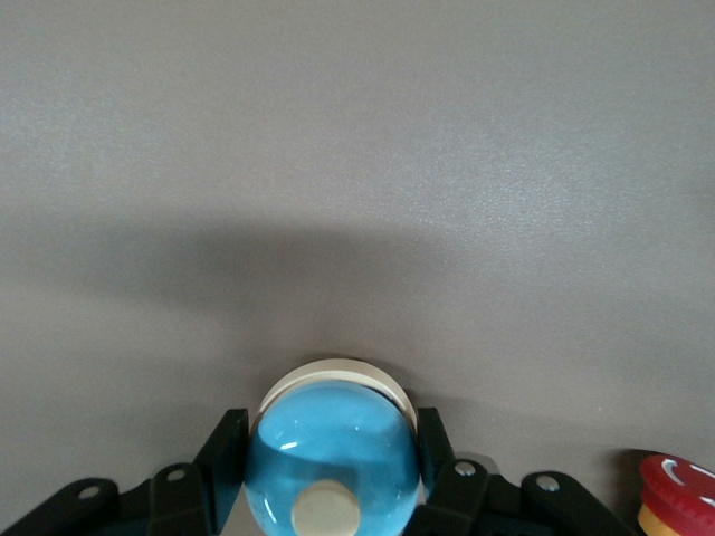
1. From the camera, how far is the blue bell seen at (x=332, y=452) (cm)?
12.7 centimeters from the camera.
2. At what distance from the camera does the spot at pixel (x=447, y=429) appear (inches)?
About 6.6 inches from the camera.
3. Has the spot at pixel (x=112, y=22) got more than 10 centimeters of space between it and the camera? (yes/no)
Yes.
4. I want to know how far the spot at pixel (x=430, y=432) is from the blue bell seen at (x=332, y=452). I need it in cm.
Best guess: 3.2 centimeters.
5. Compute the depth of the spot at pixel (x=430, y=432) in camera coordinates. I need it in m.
Maybe 0.136 meters.
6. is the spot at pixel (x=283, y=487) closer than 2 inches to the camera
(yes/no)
No.
